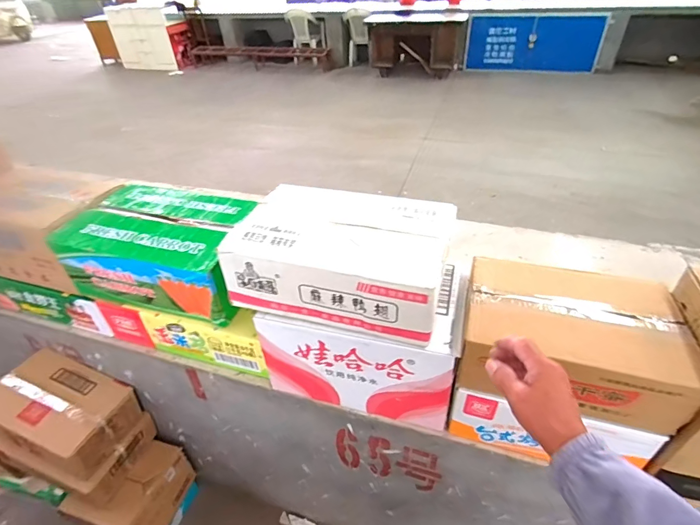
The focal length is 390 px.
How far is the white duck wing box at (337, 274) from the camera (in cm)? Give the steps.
Opposite edges: (217, 246), (439, 292)
Actual size ≈ 43.7 cm
Size in the image = √((439 - 217)² + (292 - 246)²) = 227 px
Distance = focal length × actual size / size in the image = 390 × 43.7 / 227 = 75.1 cm
